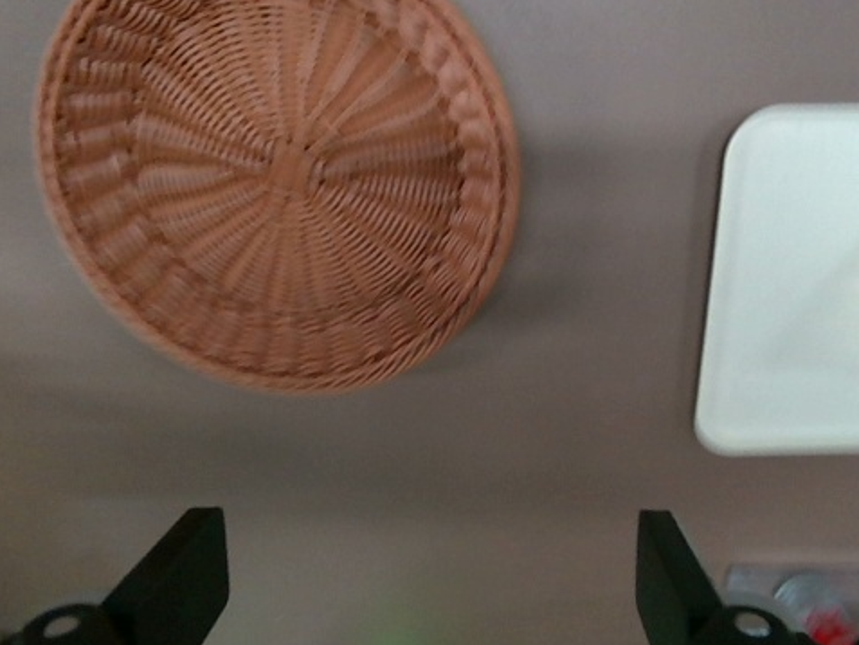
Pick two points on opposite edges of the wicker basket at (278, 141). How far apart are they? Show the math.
Real size ≈ 28.6 cm
Edge pixels: (38, 153), (517, 153)
Size in pixels = 517 - 38 = 479 px
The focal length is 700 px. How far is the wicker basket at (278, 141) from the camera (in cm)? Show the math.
Distance from the camera = focal length · real size / size in pixels = 700 · 28.6 / 479 = 41.8 cm
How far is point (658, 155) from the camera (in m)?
0.475
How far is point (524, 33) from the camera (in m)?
0.445
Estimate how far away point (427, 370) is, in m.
0.534
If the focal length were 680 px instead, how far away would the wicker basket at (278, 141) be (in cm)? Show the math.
Distance from the camera = focal length · real size / size in pixels = 680 · 28.6 / 479 = 40.6 cm
